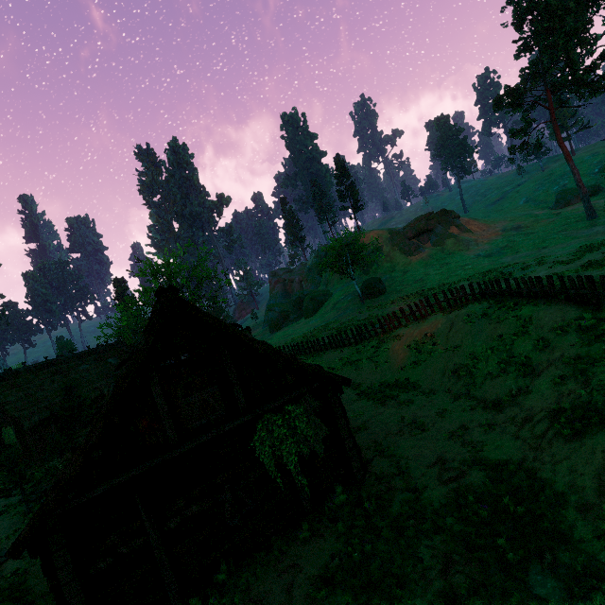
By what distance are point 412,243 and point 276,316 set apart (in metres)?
27.3

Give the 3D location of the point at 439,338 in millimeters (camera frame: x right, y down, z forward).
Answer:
(7832, 2087, 17344)

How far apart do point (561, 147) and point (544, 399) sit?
4313 cm

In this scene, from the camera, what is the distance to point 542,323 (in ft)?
41.0

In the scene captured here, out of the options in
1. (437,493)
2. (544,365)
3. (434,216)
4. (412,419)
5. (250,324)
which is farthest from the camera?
(250,324)

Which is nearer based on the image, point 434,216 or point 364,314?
point 364,314

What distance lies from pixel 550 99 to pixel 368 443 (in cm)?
4878

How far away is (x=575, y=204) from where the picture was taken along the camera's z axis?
47031mm

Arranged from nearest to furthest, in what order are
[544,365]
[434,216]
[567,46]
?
[544,365] → [567,46] → [434,216]

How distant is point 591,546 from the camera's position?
5746 millimetres

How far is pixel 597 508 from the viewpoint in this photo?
6.20m

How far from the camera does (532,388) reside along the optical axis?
10680mm

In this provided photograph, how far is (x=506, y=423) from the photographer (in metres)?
10.3

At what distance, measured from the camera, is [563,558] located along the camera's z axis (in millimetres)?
5895

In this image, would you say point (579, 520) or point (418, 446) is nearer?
point (579, 520)

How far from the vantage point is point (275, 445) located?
30.7 ft

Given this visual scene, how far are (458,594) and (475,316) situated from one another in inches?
506

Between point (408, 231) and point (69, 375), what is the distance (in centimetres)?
5182

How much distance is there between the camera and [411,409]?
1405cm

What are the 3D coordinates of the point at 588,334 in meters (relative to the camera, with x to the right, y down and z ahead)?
(9.82, 1.09, 10.39)

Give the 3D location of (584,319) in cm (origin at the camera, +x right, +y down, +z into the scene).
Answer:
(1008, 62, 1080)

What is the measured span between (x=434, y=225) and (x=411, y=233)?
3.81m

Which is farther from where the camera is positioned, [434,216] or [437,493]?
[434,216]
